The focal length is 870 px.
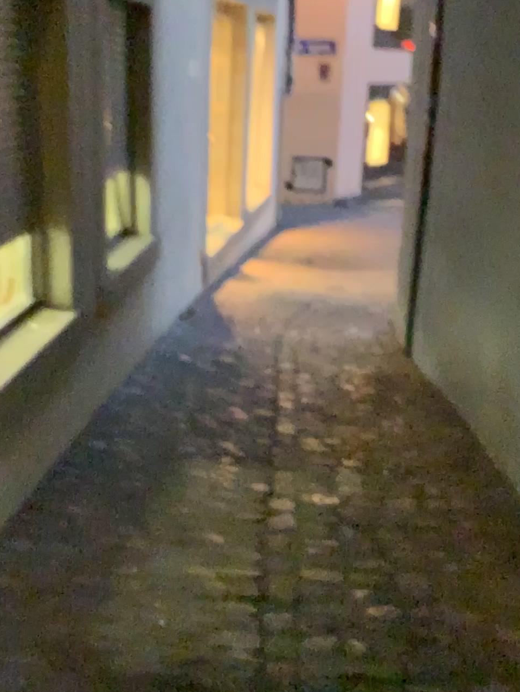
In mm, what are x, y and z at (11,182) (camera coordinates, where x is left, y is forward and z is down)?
(808, 2773, -530)

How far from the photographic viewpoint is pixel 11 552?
2.51 metres

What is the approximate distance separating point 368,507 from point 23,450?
1156 millimetres

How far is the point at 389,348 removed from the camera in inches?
197

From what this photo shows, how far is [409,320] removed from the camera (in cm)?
490

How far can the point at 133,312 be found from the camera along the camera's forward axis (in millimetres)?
4370

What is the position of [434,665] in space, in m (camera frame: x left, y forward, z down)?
(-0.41, 2.16, 0.76)

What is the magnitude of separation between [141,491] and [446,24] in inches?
105

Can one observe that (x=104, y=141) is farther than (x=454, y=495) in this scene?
Yes

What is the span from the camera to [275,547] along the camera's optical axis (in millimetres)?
2694

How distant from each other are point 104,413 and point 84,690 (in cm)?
179

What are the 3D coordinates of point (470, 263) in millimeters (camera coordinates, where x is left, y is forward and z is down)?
(-893, 3753, -352)

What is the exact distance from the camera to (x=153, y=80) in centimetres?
448

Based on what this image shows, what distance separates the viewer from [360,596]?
2.45 metres

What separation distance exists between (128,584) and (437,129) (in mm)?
2906

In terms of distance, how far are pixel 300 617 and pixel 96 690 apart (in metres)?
0.59

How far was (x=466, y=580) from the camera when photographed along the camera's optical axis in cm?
255

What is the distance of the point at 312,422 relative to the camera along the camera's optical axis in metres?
3.82

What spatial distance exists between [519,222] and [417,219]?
71.1 inches
